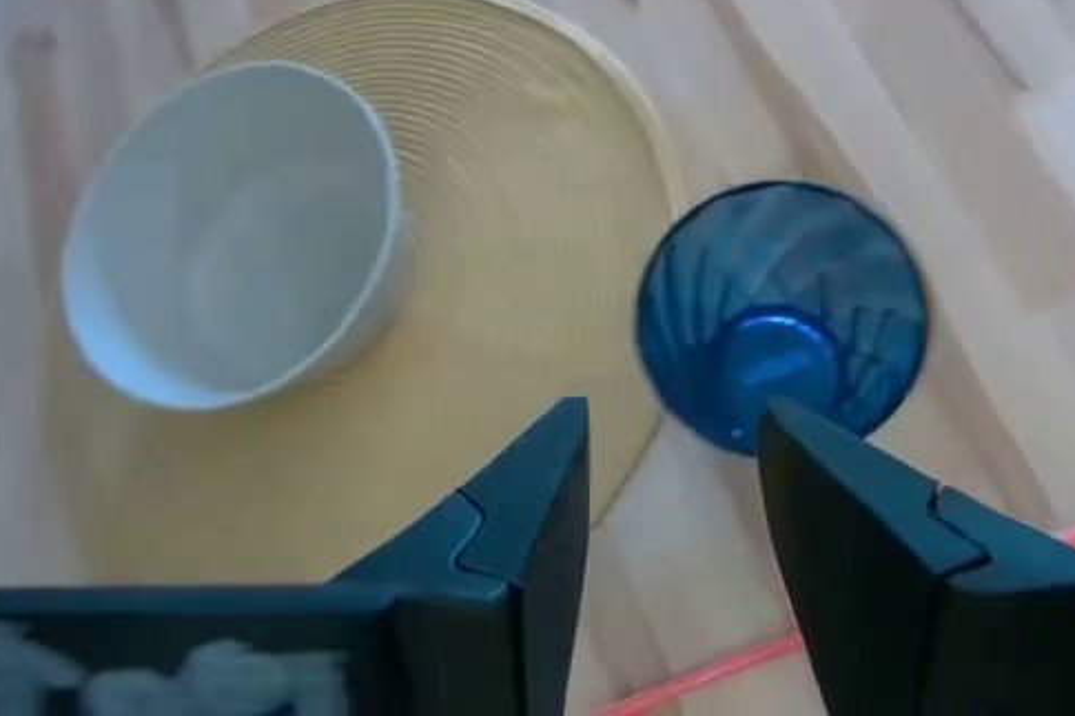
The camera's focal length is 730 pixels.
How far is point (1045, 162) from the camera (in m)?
0.33
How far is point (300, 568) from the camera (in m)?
0.34
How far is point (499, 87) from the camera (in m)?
0.40
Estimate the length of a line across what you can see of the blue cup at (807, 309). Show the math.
Real size ≈ 8.8 cm
Edge pixels: (638, 339), (926, 289)
Size in the image = √((926 − 638)² + (339 − 289)²) = 292 px
